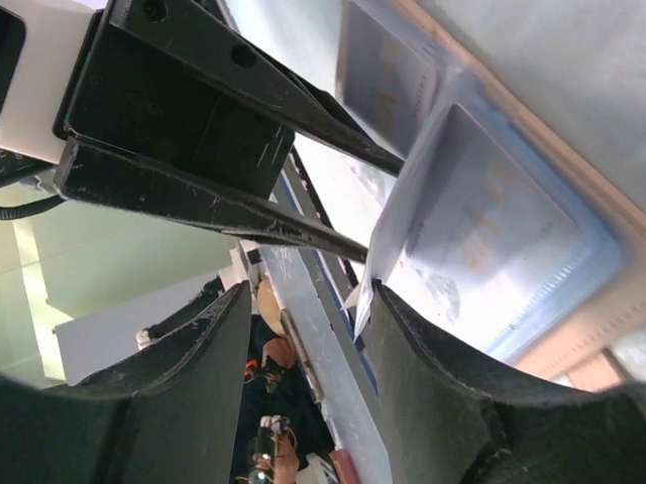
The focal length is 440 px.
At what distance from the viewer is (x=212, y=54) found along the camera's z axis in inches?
6.02

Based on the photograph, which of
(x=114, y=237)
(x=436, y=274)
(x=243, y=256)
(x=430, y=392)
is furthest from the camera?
(x=114, y=237)

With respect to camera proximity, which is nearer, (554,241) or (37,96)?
(554,241)

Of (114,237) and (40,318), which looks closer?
(114,237)

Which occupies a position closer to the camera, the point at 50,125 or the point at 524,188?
the point at 524,188

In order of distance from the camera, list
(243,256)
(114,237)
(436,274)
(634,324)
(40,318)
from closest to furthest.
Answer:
(634,324) → (436,274) → (243,256) → (114,237) → (40,318)

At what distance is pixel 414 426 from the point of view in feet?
0.284

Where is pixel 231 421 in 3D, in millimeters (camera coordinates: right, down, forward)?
(-24, 47, 112)

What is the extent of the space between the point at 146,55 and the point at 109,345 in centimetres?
213.2

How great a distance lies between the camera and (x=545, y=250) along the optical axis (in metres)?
0.121

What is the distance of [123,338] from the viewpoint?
2.003 meters

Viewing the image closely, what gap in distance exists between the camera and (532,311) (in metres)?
0.136

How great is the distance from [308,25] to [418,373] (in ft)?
0.728

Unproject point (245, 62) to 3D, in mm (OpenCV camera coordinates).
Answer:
(-28, -66, 159)

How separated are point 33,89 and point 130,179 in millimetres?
45

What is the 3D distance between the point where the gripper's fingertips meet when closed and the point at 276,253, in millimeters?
502

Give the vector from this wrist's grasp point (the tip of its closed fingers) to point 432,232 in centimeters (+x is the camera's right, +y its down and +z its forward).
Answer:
(4.8, -2.1, 2.3)

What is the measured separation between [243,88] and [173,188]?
0.045 m

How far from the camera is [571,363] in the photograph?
0.131 m

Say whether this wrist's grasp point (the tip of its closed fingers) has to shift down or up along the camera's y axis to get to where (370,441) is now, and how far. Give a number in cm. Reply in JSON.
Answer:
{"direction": "down", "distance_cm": 19.7}

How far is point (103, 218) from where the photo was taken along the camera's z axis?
1653 millimetres

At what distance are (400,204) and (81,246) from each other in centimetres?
186.2

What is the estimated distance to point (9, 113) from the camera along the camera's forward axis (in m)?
0.149

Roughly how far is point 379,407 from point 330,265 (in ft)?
0.429

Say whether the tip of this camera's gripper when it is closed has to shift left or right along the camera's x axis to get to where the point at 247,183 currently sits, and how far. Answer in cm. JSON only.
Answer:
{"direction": "left", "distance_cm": 3.1}

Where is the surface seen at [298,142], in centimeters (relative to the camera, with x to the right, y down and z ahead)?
(-2.0, -8.0, 35.0)

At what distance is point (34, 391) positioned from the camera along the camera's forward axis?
38 millimetres
